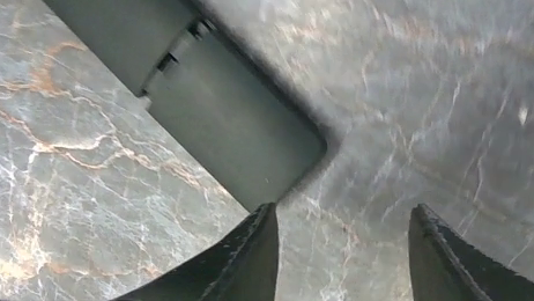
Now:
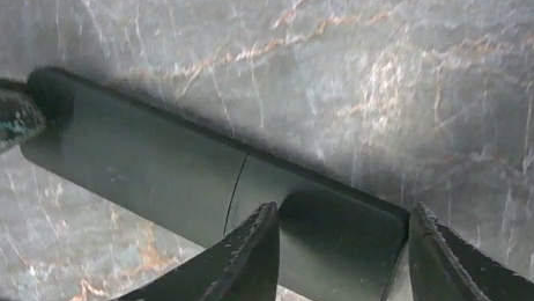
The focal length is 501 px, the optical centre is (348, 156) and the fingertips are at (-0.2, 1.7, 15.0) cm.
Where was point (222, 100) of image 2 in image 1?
out of view
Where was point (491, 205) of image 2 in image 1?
[374, 158]
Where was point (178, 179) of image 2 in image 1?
[120, 10]
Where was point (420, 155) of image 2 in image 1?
[335, 94]
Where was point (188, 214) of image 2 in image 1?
[117, 45]
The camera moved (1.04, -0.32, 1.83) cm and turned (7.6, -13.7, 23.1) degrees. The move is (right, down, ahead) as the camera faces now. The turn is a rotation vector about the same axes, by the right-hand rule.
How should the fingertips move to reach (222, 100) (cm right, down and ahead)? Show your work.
In image 1: out of view, so can't triangulate
Depth by eye ≈ 17.1 cm
Right of the camera = (x − centre x) × depth / focal length = (222 − 348) × 17.1 / 501 = -4.3 cm
Down from the camera = (y − centre y) × depth / focal length = (100 − 156) × 17.1 / 501 = -1.9 cm
From the fingertips = (right, down, depth) − fingertips = (-4.3, -1.9, 17.1) − (-0.2, 1.7, 15.0) = (-4.1, -3.6, 2.1) cm
If I closed now, would that point be between the fingertips? no
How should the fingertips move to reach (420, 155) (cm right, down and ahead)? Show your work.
In image 1: (335, 94)
Lens distortion: small
With the camera's turn undone = (335, 94) rotated by (-7.6, 13.7, -23.1) degrees = (443, 145)
Disparity in x = 443 − 420 = 23 px
Pixels from centre = 443 − 348 = 95 px
Depth = (focal length × move right − pixels from centre × move ahead) / disparity = (501 × 1.04 − 95 × 1.83) / 23 = (521.04 − 173.85) / 23 = 347.19 / 23 = 15.1 cm
Right of the camera = (x − centre x) × depth / focal length = (420 − 348) × 15.1 / 501 = 2.2 cm
Down from the camera = (y − centre y) × depth / focal length = (155 − 156) × 15.1 / 501 = 0.0 cm
From the fingertips = (right, down, depth) − fingertips = (2.2, 0.0, 15.1) − (-0.2, 1.7, 15.0) = (2.4, -1.7, 0.1) cm
If I closed now, would that point be between the fingertips? maybe
